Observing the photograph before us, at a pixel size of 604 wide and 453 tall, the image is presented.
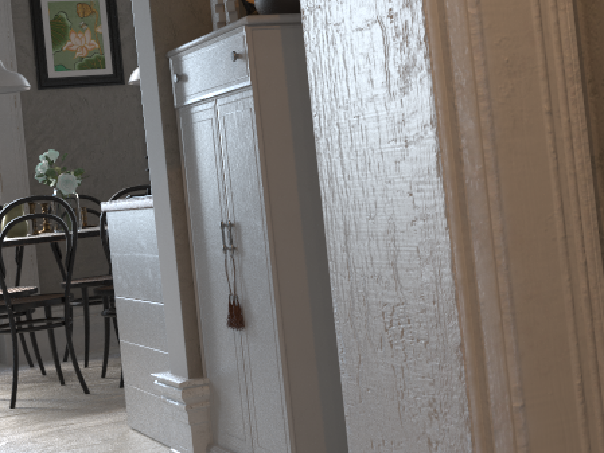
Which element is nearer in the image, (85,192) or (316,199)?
(316,199)

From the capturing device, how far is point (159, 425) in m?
4.17

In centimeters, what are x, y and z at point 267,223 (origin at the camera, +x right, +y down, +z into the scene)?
(-9, -1, 308)

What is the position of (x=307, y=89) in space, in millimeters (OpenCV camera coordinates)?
(14, -362, 3125)

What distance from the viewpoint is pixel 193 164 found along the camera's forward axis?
3.56 meters

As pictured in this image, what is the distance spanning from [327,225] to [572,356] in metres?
0.45

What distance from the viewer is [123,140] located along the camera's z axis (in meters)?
7.07

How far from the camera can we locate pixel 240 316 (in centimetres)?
331

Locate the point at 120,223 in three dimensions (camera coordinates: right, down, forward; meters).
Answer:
(-0.66, -0.01, 4.35)

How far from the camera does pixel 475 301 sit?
4.99 ft

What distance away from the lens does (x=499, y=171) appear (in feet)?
5.01

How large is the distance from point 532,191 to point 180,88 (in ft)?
7.06

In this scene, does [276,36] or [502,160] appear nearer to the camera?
[502,160]

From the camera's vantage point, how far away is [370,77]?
5.47ft

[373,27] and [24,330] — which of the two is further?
[24,330]

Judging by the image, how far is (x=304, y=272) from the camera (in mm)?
3117

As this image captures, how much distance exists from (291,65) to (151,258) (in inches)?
46.8

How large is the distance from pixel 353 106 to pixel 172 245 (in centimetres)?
201

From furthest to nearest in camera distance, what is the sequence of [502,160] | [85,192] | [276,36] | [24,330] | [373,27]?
1. [85,192]
2. [24,330]
3. [276,36]
4. [373,27]
5. [502,160]

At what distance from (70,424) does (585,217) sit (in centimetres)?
350

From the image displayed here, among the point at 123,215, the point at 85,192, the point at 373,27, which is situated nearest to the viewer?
the point at 373,27

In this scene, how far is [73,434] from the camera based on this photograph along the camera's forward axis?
4.51 meters

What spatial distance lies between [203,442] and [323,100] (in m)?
2.06
